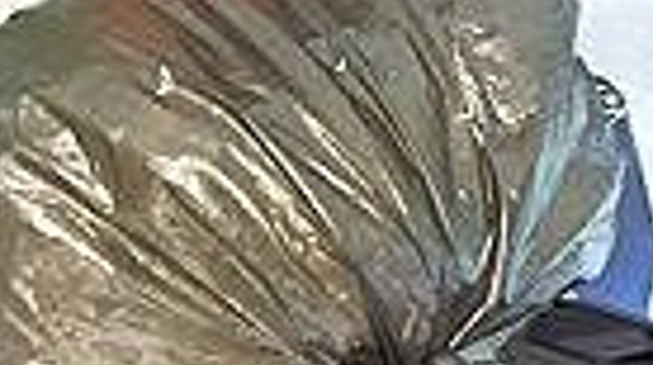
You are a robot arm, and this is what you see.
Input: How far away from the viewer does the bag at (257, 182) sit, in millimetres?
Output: 123 millimetres.
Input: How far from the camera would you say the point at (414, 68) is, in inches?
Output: 5.2 inches.
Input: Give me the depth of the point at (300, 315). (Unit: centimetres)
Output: 12.6 centimetres.
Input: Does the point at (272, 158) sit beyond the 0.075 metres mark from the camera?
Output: Yes.
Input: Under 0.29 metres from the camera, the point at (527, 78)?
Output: Yes.
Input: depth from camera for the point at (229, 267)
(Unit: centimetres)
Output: 12.5 centimetres.
